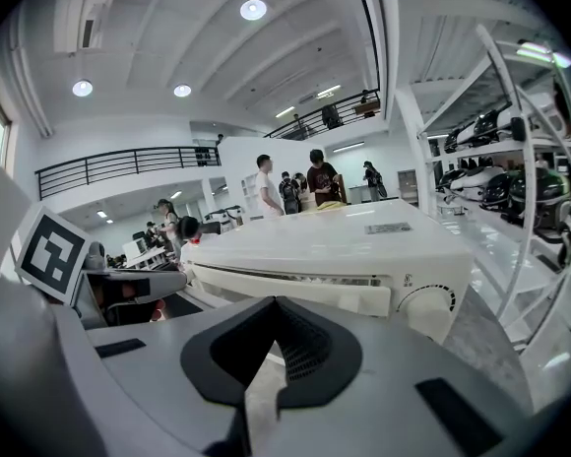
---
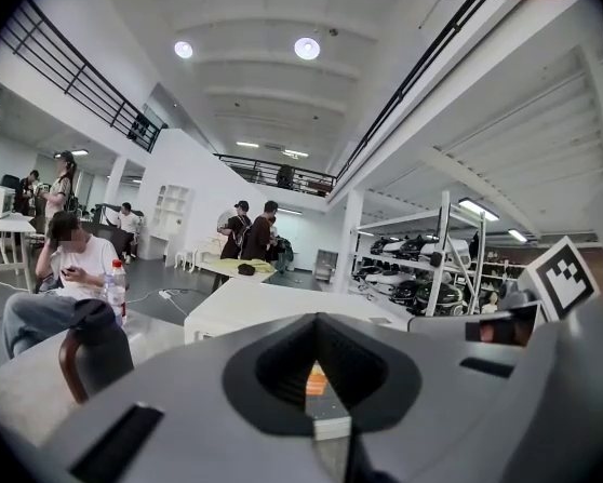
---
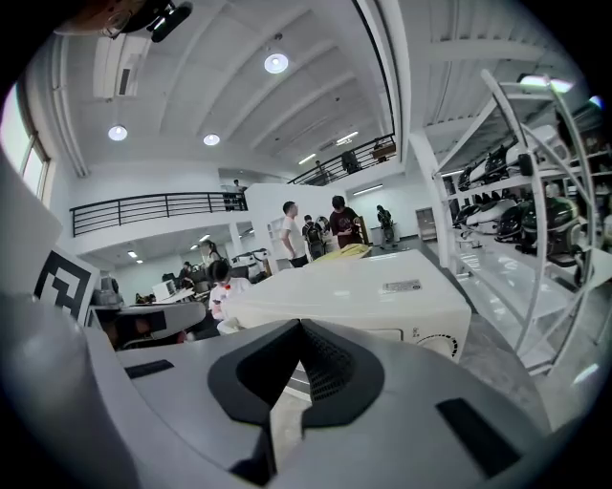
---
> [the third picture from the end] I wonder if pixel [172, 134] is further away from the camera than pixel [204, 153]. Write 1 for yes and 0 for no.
0
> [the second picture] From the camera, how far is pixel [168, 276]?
~2.64 meters
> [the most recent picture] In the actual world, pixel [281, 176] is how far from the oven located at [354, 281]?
~7.31 meters
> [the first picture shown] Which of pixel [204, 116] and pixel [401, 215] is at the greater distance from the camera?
pixel [204, 116]
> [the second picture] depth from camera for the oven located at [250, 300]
~0.32 meters
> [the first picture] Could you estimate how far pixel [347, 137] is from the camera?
~4.06 meters
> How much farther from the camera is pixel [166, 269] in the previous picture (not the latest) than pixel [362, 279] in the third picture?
2.68 meters
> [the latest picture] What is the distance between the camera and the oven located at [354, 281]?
~0.24 meters
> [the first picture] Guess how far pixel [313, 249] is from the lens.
~0.15 meters
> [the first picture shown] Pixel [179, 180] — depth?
~3.74 meters
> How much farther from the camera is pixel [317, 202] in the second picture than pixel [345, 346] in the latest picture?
5.30 meters
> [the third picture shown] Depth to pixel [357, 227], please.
~2.09 meters
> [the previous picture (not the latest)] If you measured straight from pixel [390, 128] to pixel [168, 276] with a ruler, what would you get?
~4.30 meters
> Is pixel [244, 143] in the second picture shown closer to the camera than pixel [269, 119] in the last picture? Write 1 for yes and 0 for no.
0
